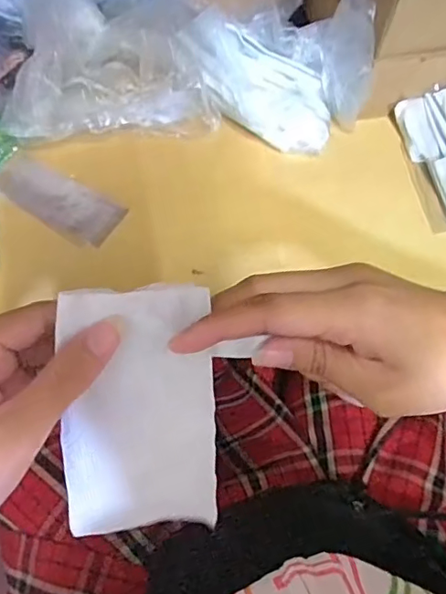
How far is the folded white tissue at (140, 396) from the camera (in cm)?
24.4
